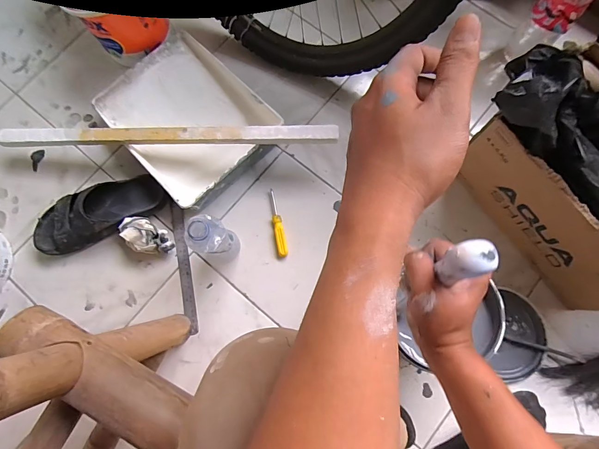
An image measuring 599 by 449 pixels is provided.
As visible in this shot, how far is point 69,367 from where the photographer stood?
15.05 inches

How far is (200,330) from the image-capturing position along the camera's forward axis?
736 millimetres

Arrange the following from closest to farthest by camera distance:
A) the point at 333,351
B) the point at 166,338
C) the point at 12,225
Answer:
the point at 333,351 → the point at 166,338 → the point at 12,225

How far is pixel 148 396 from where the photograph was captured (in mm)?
391

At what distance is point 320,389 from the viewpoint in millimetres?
183

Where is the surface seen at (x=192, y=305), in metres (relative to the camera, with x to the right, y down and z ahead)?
(-0.224, 0.169, 0.739)

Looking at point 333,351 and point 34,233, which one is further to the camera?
point 34,233

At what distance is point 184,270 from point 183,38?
1.744ft

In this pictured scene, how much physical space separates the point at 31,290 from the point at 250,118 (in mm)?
601

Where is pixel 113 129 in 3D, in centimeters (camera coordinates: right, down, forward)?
(-39.0, -20.0, 73.9)

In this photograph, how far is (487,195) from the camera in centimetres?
71.5

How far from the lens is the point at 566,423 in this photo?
0.677m

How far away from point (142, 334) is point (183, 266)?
0.235 meters

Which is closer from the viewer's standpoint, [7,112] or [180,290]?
[180,290]

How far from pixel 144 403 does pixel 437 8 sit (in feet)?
2.448

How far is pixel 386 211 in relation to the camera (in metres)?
0.199

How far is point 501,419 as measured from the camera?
0.288 m

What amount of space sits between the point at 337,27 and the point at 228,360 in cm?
70.8

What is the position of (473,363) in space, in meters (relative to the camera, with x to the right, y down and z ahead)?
(0.157, 0.126, 0.318)

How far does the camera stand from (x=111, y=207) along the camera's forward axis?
75.3 centimetres

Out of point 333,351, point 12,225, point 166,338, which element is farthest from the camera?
point 12,225

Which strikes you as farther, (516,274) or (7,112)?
(7,112)

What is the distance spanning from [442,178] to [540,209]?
540 mm
